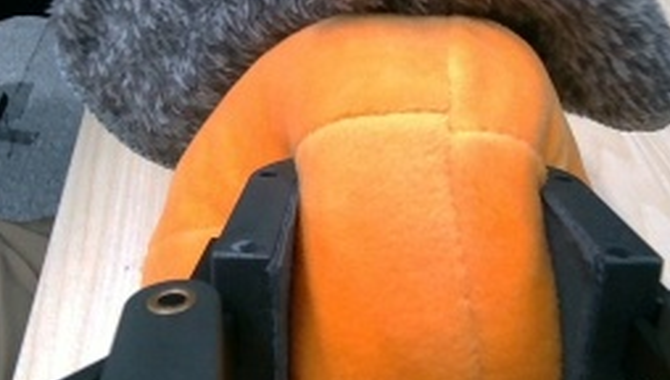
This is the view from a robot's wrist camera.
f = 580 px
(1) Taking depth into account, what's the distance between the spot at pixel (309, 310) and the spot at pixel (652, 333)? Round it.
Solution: Best guess: 0.04 metres.
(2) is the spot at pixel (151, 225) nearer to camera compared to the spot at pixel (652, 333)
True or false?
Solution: False.
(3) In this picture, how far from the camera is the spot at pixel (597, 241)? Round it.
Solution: It's 0.07 metres away.
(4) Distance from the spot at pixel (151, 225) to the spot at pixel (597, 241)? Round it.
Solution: Somewhere around 0.20 metres.
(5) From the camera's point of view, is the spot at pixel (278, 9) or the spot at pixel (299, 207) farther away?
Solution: Looks like the spot at pixel (278, 9).
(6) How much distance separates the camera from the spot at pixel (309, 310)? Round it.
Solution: 0.08 metres from the camera.
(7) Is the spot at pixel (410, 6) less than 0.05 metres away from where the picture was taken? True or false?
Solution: False.
